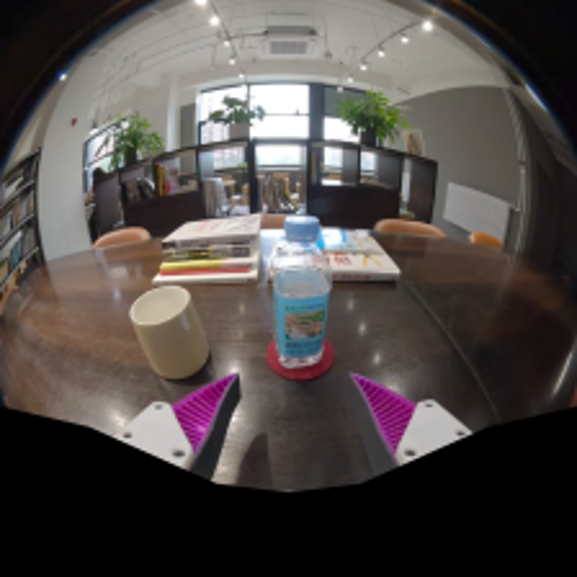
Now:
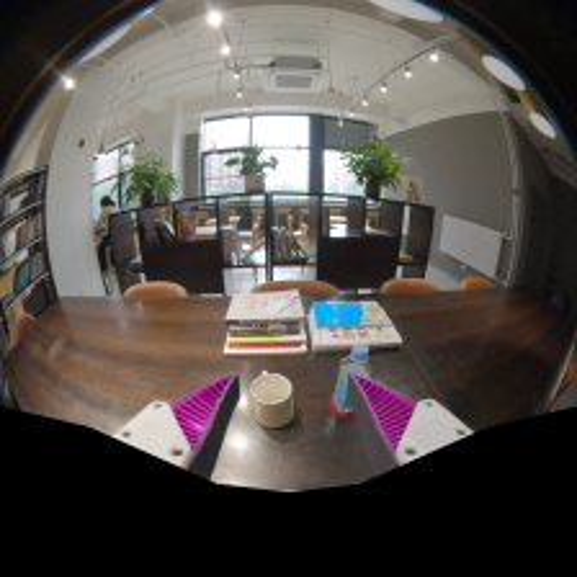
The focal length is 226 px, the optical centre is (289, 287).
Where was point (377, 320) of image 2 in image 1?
[364, 248]
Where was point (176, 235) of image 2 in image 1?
[157, 190]
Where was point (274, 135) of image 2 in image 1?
[272, 103]
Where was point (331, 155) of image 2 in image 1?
[331, 122]
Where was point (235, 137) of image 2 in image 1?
hidden
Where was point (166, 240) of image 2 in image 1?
[147, 197]
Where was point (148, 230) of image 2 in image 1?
[130, 189]
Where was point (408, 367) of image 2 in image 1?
[409, 306]
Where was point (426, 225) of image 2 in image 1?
[428, 181]
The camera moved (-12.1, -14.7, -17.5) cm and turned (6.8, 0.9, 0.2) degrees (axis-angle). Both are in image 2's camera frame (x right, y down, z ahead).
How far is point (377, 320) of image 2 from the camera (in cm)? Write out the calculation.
Same point in image 1: (364, 248)
Lens distortion: too large to triangulate
Estimated depth: about 72.4 cm
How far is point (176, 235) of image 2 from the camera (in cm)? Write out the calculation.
Same point in image 1: (157, 190)
Lens distortion: too large to triangulate
Estimated depth: about 160.9 cm
